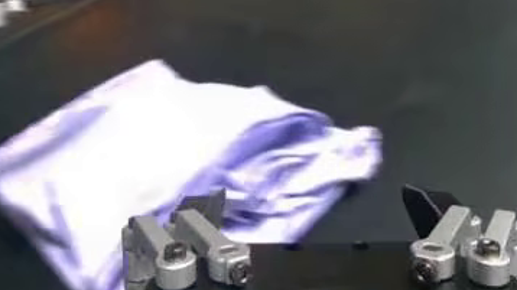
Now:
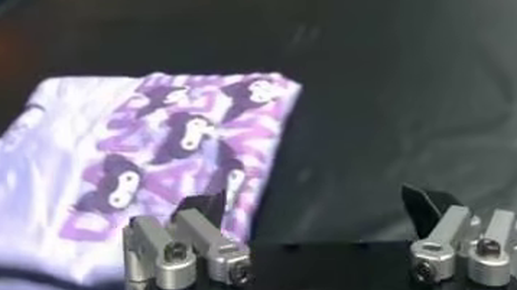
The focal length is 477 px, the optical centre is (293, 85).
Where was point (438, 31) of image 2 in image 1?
out of view
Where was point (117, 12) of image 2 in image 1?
[223, 16]
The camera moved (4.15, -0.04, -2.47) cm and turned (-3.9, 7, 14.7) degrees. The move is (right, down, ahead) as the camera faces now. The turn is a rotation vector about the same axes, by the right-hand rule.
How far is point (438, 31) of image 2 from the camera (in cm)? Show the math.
Match in image 1: out of view, so can't triangulate
Estimated depth ~ 39.7 cm
